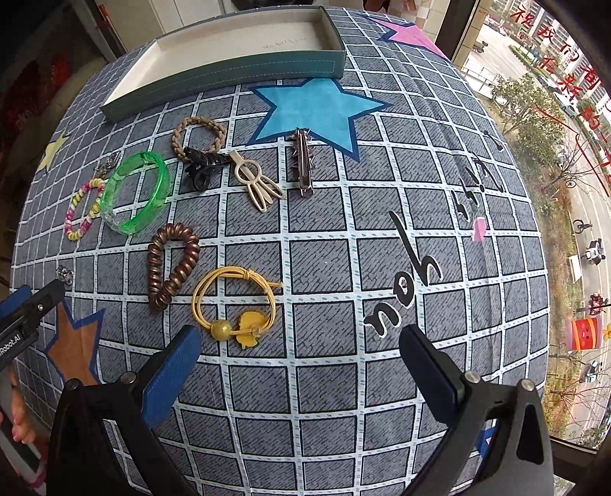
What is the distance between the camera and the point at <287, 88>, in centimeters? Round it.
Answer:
Depth: 18 cm.
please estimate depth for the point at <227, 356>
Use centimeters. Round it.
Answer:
Roughly 13 cm from the viewpoint.
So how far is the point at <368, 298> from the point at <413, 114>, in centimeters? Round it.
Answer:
approx 18 cm
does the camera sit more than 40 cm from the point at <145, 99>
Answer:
no
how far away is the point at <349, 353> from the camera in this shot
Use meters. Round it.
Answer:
About 0.13 m.
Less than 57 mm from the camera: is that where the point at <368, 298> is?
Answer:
no
